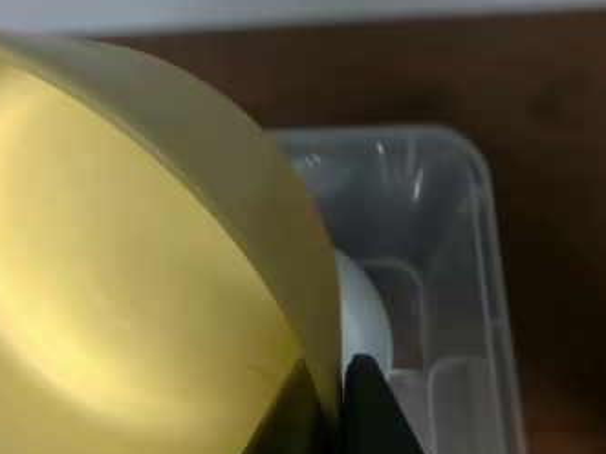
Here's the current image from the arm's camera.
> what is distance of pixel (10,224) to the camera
approximately 0.128 m
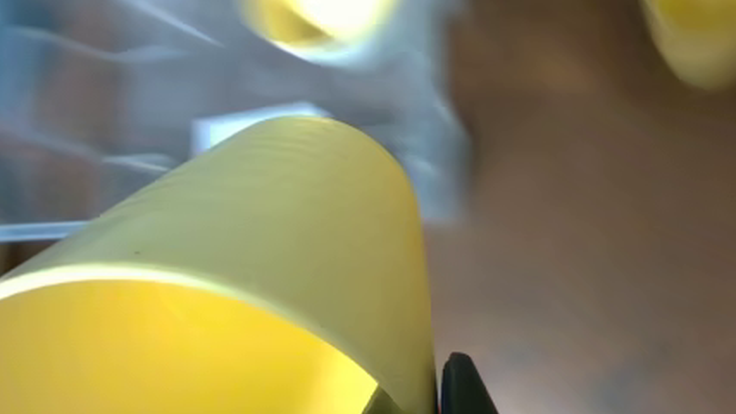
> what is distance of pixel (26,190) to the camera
approximately 0.599 m
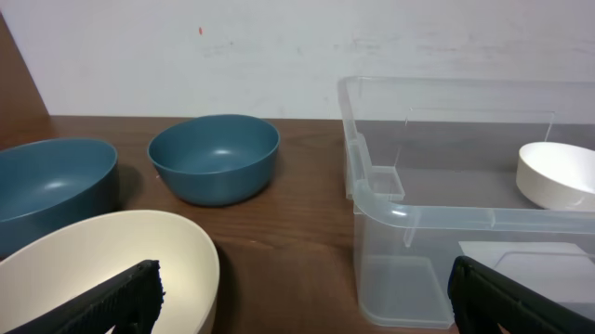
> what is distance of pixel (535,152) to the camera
approximately 0.371 m
